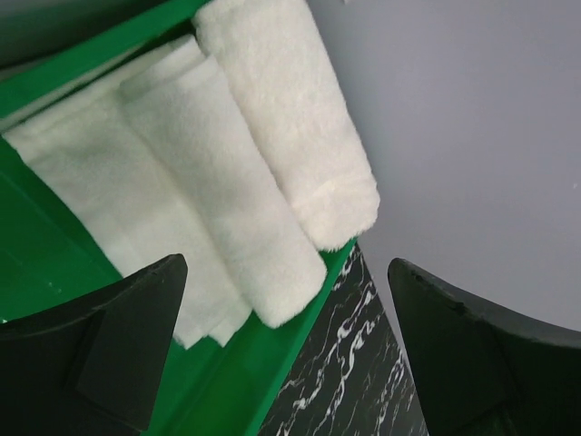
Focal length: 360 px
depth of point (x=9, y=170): 19 centimeters
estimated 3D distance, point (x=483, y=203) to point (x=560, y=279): 11 centimeters
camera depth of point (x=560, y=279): 35 centimeters
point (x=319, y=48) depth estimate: 26 centimeters
